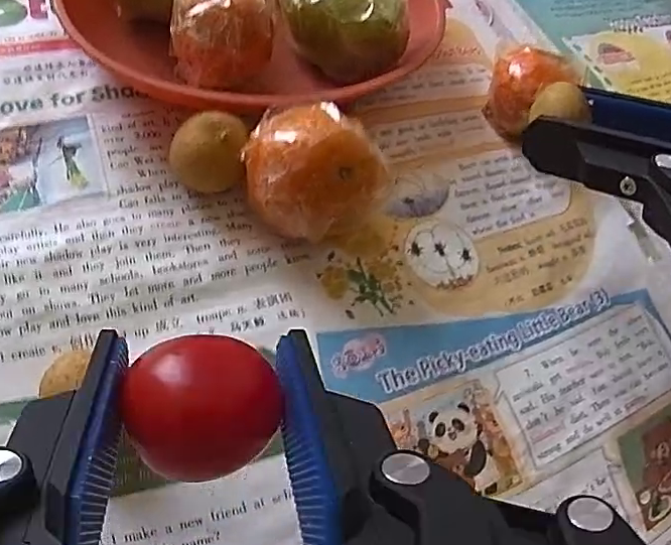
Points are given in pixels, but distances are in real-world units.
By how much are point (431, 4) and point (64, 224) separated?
17.1 cm

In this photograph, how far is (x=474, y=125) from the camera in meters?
0.249

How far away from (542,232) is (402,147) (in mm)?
63

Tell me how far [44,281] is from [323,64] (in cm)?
13.0

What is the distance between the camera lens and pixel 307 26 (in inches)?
8.54

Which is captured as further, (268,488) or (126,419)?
(268,488)

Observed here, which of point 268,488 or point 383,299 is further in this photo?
point 383,299

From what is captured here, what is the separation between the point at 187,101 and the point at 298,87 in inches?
2.16

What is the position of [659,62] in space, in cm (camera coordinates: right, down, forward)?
(19.9, -11.5, 32.1)

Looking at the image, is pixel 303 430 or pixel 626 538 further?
pixel 303 430

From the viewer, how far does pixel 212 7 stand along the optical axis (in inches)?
7.48

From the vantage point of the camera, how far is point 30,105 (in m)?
0.198

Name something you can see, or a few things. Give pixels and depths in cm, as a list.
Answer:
- red tomato [202, 413]: 10.3 cm

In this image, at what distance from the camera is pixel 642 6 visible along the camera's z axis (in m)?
0.351

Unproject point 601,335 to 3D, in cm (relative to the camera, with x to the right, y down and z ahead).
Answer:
(9.9, 2.5, 21.4)

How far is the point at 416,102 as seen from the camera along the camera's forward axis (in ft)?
0.809

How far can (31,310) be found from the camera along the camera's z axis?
165 mm

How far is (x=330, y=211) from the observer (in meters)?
0.179
